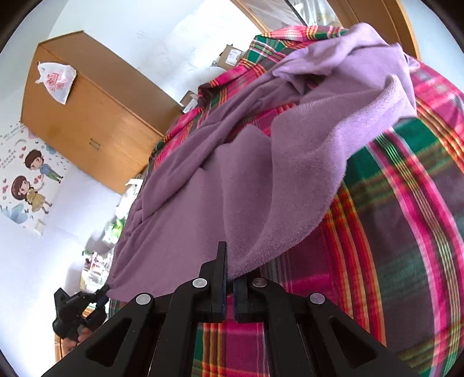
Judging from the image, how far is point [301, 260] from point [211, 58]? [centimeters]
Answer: ~155.0 cm
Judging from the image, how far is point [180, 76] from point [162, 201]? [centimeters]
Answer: ~142.6 cm
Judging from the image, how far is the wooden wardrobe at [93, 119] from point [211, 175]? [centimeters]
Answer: ~122.5 cm
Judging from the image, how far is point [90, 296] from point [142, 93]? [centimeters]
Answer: ~133.8 cm
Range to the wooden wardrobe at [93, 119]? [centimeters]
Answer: Its depth is about 91.9 cm.
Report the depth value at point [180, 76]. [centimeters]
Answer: Looks like 129.3 cm.
